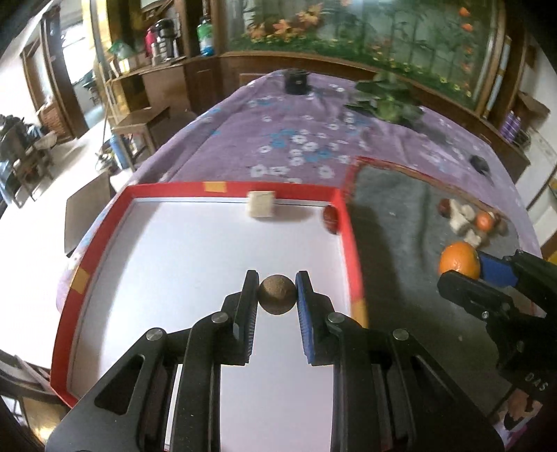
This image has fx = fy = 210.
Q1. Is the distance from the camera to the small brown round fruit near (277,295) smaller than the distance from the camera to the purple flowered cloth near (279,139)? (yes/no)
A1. yes

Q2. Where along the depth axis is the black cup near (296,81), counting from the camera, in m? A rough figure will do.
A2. 0.43 m

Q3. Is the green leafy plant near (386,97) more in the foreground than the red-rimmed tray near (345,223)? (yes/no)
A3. no

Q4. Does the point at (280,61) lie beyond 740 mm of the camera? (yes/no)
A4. yes

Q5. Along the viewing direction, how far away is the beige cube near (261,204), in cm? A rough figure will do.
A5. 21 cm

